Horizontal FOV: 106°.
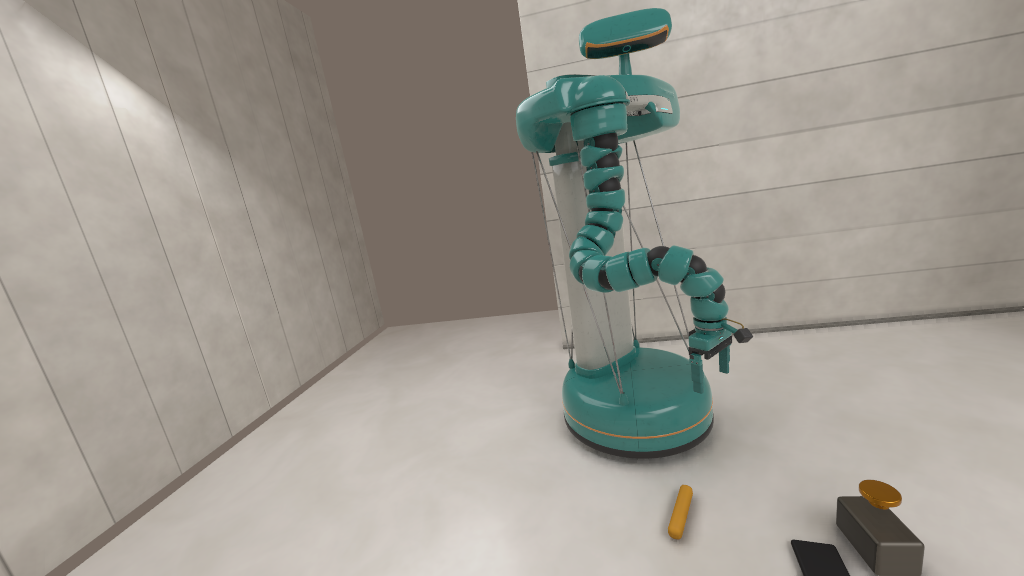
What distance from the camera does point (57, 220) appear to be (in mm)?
1331

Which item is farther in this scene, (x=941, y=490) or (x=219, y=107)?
(x=219, y=107)

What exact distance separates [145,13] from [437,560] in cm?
247.6

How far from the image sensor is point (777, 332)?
2.063 meters

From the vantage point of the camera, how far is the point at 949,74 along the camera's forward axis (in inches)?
67.44

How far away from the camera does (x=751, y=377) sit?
5.515 feet

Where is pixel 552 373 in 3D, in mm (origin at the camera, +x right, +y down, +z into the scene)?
(209, 442, 2004)

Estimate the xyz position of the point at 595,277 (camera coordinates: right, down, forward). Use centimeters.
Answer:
(21.0, -2.6, 97.4)

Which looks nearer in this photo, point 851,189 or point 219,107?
point 851,189

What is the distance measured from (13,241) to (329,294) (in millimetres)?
1528

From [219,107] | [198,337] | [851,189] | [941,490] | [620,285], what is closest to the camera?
[620,285]

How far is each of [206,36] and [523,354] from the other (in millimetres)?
2359

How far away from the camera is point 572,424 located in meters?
1.431

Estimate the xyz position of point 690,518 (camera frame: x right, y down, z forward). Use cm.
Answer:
(48.5, 62.6, 105.3)

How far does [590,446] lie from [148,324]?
71.09 inches

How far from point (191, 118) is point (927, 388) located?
3306 millimetres

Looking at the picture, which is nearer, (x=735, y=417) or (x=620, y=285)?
(x=620, y=285)

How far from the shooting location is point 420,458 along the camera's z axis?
58.59 inches

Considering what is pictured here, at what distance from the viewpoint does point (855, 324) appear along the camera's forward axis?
200.5 centimetres

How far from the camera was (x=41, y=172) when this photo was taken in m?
1.304

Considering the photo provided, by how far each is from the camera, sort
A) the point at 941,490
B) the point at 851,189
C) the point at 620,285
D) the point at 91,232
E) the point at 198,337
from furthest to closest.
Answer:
the point at 851,189 > the point at 198,337 > the point at 91,232 > the point at 941,490 > the point at 620,285

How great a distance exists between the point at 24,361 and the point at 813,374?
2.828m

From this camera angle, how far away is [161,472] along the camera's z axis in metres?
1.557
